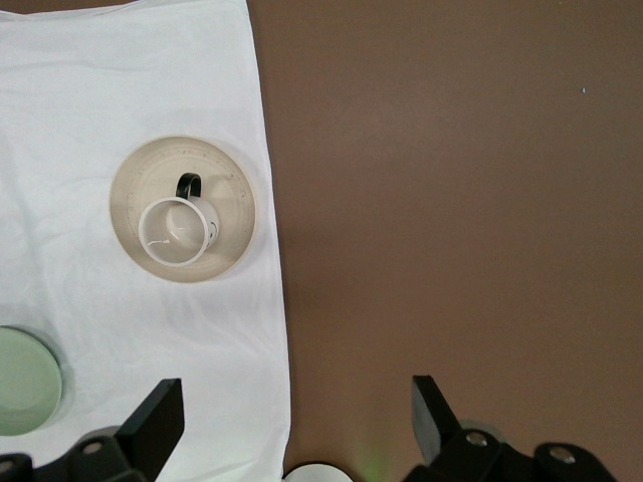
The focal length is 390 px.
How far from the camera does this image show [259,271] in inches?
24.56

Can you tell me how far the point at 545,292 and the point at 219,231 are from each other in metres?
0.532

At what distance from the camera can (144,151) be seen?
58.4 cm

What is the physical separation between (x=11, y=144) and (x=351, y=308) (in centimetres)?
59.1

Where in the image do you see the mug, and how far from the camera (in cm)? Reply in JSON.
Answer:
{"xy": [177, 231], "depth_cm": 59.8}

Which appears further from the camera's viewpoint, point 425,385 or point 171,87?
point 171,87

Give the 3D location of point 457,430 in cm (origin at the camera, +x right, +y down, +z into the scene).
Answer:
(3.9, 5.5, 11.2)

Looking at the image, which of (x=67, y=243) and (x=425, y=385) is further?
(x=67, y=243)

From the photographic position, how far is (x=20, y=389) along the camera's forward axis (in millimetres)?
670

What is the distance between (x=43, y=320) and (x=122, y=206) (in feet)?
0.824

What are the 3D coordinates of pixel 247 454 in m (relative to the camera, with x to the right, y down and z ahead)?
(-0.136, 0.378, 0.688)

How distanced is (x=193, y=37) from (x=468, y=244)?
20.47 inches

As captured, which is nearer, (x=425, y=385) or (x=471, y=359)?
(x=425, y=385)

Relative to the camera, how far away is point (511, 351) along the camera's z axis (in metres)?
0.647

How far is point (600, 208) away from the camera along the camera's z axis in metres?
0.601

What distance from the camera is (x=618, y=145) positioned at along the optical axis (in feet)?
1.913

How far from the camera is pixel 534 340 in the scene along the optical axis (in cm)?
64.3

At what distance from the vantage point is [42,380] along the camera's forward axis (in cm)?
66.5

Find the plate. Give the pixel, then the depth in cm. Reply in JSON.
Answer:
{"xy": [232, 201], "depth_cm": 60.1}
